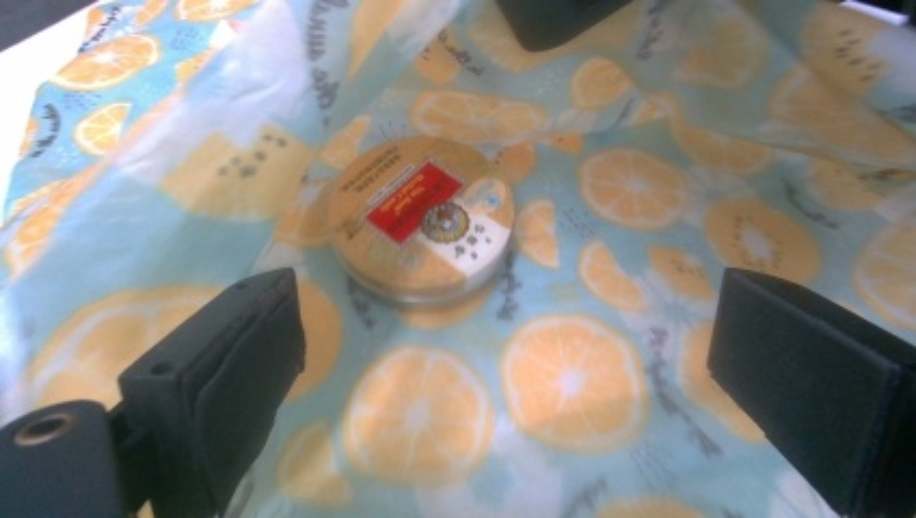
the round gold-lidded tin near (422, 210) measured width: 6.7 cm
